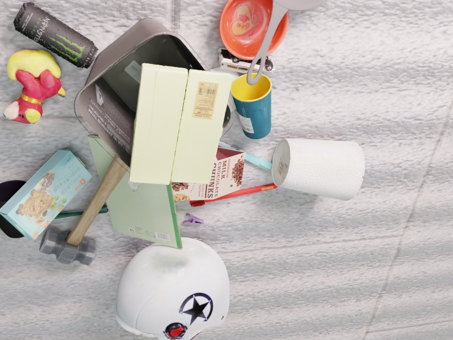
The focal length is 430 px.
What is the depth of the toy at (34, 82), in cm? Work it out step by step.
Endpoints: (34, 49), (34, 123)
Physical span ≈ 13.4 cm
Span in pixels = 123 - 49 = 74 px
Depth = focal length * physical span / span in pixels = 430 * 13.4 / 74 = 77.9 cm
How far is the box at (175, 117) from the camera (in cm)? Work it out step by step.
Endpoints: (180, 68), (165, 185)
Physical span ≈ 17.6 cm
Span in pixels = sqrt((180 - 165)^2 + (185 - 68)^2) = 118 px
Depth = focal length * physical span / span in pixels = 430 * 17.6 / 118 = 64.1 cm
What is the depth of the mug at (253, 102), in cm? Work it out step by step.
Endpoints: (247, 74), (246, 136)
Physical span ≈ 12.3 cm
Span in pixels = sqrt((247 - 246)^2 + (136 - 74)^2) = 62 px
Depth = focal length * physical span / span in pixels = 430 * 12.3 / 62 = 85.3 cm
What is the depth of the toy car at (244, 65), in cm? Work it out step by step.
Endpoints: (218, 57), (274, 69)
Physical span ≈ 11.1 cm
Span in pixels = sqrt((274 - 218)^2 + (69 - 57)^2) = 57 px
Depth = focal length * physical span / span in pixels = 430 * 11.1 / 57 = 83.7 cm
